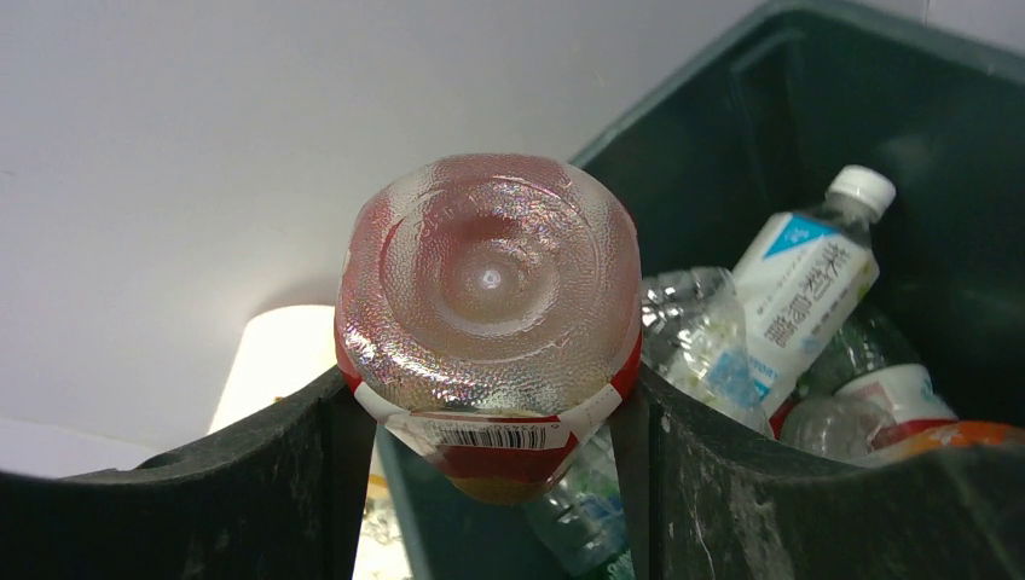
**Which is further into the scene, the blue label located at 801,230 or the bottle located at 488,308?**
blue label

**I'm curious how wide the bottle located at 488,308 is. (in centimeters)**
7.1

